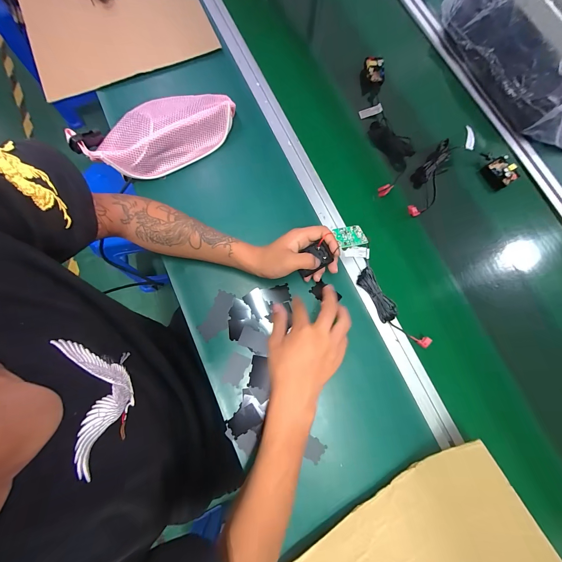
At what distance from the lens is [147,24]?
66.0cm

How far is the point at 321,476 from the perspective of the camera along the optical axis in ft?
1.34

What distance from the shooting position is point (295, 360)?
35.0cm

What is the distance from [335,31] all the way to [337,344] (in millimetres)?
1380

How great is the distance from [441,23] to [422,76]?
156mm

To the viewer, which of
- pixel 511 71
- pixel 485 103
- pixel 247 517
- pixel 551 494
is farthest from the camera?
pixel 551 494

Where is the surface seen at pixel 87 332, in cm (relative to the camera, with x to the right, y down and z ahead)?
(-20.3, 5.3, 27.4)

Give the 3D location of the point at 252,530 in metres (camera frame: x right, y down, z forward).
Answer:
(-0.034, 0.300, 0.315)

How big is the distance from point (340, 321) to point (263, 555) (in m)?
0.30

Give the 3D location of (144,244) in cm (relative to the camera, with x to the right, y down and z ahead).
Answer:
(-22.7, -6.0, 43.9)

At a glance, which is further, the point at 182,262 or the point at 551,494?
the point at 551,494

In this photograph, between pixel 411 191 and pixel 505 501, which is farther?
pixel 411 191

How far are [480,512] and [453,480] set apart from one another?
62mm

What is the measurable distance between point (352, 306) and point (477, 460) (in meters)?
0.30

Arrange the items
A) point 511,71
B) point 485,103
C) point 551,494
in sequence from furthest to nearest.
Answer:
point 551,494 → point 485,103 → point 511,71

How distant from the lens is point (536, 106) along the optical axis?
51.9 cm

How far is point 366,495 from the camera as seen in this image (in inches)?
15.55

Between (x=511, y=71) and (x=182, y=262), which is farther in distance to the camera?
(x=511, y=71)

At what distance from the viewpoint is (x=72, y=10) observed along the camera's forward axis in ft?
2.10

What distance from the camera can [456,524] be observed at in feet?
1.28

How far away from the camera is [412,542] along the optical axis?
1.270 feet

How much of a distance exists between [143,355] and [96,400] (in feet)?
0.40

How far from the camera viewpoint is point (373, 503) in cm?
39.5
